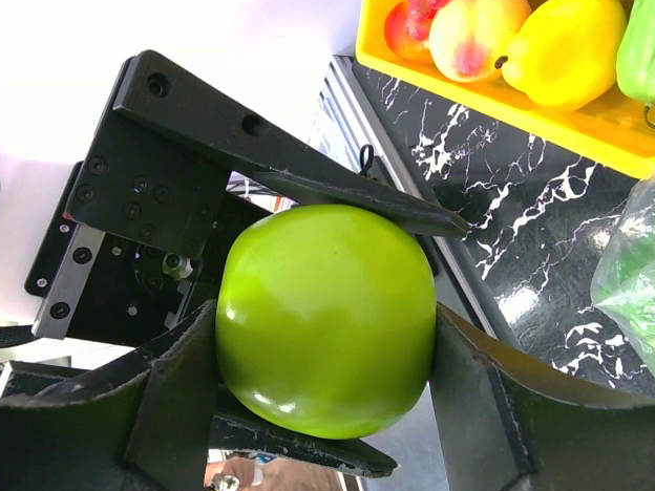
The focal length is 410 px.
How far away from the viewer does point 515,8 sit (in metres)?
0.300

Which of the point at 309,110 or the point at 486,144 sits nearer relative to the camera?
the point at 486,144

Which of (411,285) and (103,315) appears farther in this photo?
(103,315)

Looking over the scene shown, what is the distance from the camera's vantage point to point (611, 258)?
0.634ft

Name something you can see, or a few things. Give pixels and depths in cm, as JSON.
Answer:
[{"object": "green apple", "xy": [325, 319], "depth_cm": 11.2}]

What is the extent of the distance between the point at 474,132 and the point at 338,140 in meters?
0.304

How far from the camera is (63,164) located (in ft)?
0.459

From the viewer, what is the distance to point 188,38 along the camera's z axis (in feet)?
1.904

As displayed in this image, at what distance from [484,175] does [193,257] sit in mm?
337

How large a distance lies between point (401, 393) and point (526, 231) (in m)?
0.309

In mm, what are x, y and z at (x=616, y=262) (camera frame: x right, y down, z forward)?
(135, 8, 188)

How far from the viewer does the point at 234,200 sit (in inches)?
7.16

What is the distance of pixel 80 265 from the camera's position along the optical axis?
14.1cm

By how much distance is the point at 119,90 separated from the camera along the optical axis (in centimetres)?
13.4

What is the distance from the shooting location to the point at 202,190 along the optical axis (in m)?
0.158

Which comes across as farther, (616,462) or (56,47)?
(56,47)

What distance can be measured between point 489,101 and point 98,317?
0.302 meters

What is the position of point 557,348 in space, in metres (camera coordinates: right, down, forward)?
(0.203, 0.091, 0.356)
